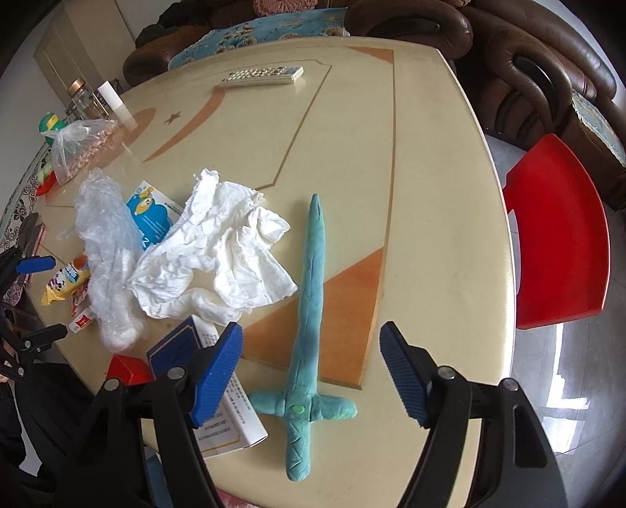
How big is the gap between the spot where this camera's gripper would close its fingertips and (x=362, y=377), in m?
0.047

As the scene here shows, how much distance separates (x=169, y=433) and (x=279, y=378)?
0.104m

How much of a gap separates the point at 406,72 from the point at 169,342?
0.455m

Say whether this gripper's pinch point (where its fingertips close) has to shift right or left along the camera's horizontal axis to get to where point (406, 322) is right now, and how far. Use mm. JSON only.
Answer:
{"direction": "right", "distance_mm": 61}

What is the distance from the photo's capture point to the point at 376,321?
14.7cm

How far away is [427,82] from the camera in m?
0.253

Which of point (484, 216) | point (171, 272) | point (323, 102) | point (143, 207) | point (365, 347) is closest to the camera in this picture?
point (171, 272)

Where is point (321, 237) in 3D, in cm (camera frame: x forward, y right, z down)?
(16.4, 0.8, -1.8)

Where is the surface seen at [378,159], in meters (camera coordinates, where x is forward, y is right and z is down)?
(0.197, 0.062, -0.095)

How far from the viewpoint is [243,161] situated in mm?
220

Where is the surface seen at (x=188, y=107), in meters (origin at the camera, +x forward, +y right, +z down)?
(0.307, -0.208, -0.268)

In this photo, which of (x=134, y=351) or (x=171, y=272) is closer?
(x=171, y=272)

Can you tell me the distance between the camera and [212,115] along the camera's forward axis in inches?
10.82

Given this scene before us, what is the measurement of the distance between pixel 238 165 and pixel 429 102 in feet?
0.819

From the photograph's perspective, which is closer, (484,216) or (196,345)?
(196,345)

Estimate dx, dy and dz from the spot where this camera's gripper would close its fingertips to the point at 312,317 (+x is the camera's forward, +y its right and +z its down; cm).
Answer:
(1.3, 0.1, -0.4)

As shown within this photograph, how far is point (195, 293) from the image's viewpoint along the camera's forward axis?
130 millimetres

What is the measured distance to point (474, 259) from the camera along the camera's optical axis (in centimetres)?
15.1

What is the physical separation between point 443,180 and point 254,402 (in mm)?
225

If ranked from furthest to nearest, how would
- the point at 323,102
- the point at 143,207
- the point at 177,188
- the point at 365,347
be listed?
1. the point at 323,102
2. the point at 177,188
3. the point at 143,207
4. the point at 365,347

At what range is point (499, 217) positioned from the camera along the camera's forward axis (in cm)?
16.0

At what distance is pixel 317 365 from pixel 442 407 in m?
0.091

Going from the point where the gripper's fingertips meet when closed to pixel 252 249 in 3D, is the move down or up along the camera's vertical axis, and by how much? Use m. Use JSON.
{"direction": "up", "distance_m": 0.046}

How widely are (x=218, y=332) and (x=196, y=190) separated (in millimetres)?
106

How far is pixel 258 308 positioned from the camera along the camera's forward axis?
0.161 meters

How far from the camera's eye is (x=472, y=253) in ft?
0.503

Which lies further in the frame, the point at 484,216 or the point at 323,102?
the point at 323,102
